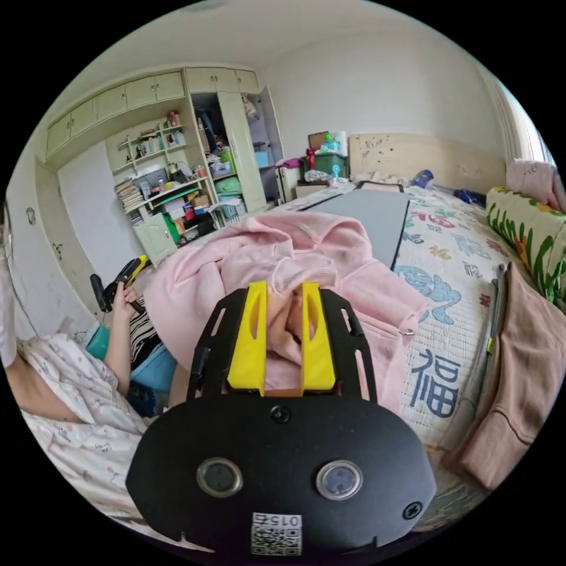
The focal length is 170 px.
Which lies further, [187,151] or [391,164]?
[187,151]

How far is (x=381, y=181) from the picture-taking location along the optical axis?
1.709 metres

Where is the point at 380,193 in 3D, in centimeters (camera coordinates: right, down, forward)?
(88.8, -86.8, 125.3)

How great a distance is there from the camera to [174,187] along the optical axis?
2195mm

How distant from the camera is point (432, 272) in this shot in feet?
1.198

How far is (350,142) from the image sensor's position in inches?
78.85

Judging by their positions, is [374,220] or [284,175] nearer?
[374,220]

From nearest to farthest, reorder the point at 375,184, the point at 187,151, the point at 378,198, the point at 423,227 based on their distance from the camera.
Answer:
1. the point at 423,227
2. the point at 378,198
3. the point at 375,184
4. the point at 187,151

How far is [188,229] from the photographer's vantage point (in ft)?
9.781

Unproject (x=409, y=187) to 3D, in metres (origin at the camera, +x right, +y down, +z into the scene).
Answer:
(1.515, -1.217, 1.467)

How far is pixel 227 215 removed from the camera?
10.327 feet

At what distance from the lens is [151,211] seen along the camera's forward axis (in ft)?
7.130

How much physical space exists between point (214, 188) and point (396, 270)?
3280 millimetres

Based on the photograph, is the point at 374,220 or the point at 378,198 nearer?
the point at 374,220

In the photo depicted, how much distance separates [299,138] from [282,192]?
120.6 cm

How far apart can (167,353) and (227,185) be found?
320.7 centimetres

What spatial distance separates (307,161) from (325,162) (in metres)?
0.352

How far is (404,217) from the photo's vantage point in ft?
2.265

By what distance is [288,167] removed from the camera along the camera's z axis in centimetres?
257.6

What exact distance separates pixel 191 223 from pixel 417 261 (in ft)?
12.191

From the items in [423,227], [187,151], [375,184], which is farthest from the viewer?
[187,151]

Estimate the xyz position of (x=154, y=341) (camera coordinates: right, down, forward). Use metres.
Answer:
(-0.681, 0.282, 0.699)

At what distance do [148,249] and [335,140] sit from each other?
142.20 inches
